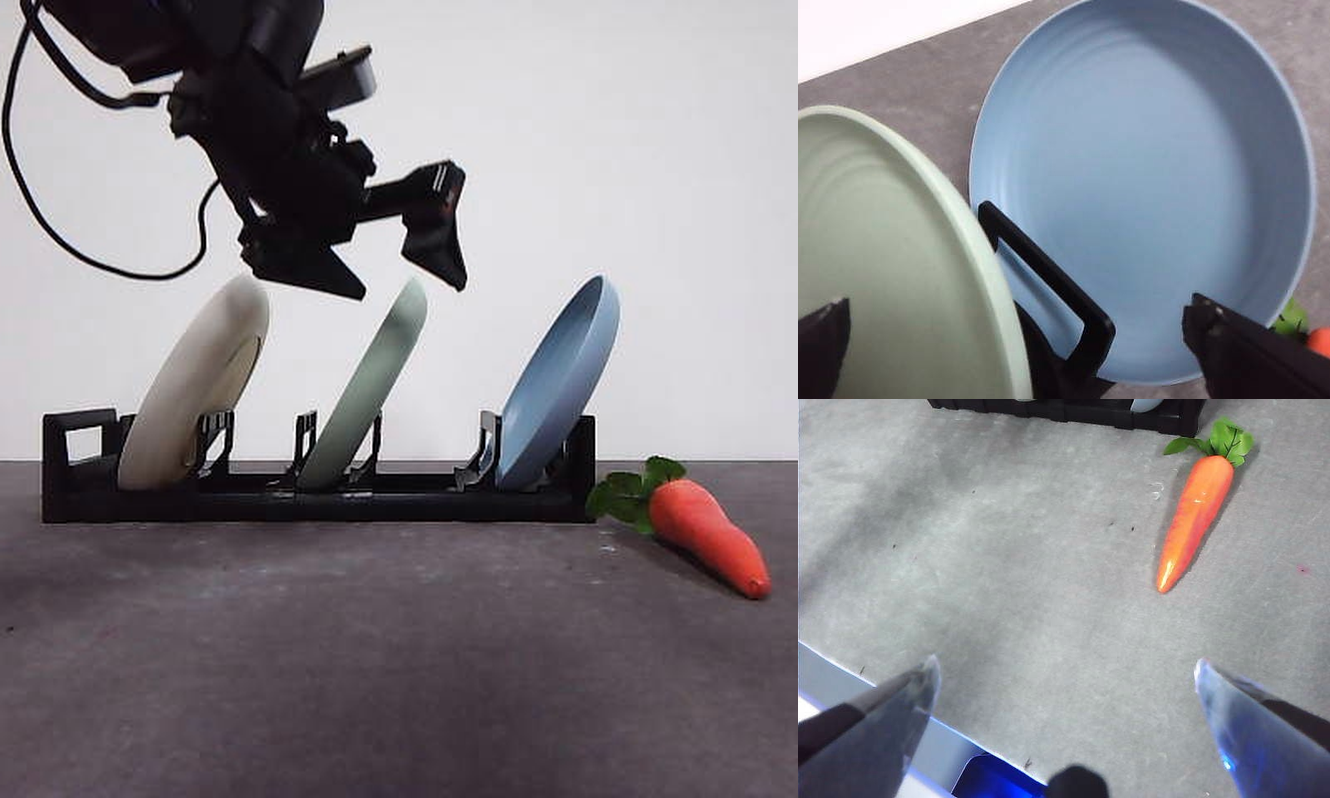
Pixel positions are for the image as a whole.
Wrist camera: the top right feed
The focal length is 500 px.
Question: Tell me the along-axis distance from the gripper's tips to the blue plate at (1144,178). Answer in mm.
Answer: About 139 millimeters.

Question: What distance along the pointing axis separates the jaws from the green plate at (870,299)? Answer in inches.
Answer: About 2.6 inches.

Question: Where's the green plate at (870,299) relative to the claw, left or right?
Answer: Left.

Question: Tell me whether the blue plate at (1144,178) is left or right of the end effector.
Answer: Right.

